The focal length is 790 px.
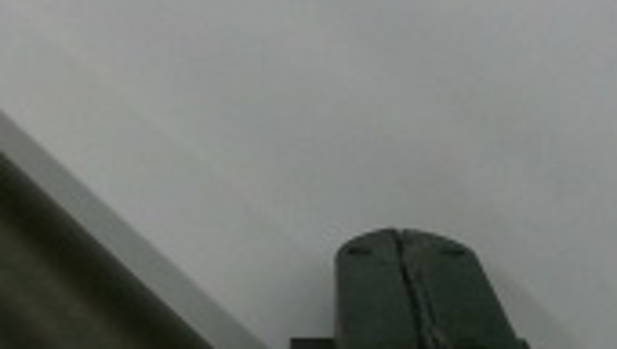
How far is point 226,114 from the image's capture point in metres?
0.121

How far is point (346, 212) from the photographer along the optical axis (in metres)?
0.119

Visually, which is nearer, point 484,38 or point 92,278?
point 92,278

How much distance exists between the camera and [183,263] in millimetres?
114

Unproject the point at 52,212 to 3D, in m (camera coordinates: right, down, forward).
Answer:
(-0.029, 0.005, 0.092)

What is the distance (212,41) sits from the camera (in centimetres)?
12.3

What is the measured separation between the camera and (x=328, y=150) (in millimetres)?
121

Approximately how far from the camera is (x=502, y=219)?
0.122m

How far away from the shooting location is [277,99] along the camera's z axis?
122 millimetres

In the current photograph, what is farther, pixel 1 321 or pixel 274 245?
pixel 274 245

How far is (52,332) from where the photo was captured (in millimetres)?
85

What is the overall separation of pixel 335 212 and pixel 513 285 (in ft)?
0.097

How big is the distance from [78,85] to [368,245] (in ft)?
0.161

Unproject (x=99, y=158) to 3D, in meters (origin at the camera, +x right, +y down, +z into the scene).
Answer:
(-0.030, -0.002, 0.117)

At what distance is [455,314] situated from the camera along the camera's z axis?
82 millimetres

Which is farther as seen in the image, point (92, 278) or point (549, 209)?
point (549, 209)

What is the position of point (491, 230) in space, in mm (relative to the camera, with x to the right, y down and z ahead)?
(28, 9, 121)

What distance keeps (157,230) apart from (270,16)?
38mm

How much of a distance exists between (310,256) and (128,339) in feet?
0.121

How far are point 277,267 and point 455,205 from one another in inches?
1.15

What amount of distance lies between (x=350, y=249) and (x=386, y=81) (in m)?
0.028
